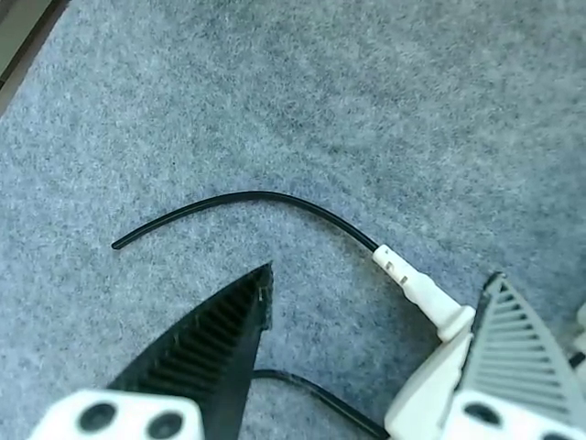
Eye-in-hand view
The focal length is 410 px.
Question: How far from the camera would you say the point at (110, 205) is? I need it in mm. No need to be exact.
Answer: about 197 millimeters

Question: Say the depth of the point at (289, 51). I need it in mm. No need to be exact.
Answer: about 179 millimeters

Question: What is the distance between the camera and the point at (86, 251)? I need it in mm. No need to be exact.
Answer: about 199 millimeters

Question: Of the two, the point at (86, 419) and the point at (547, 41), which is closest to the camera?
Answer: the point at (86, 419)

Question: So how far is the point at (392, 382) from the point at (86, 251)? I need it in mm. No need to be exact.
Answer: about 150 millimeters

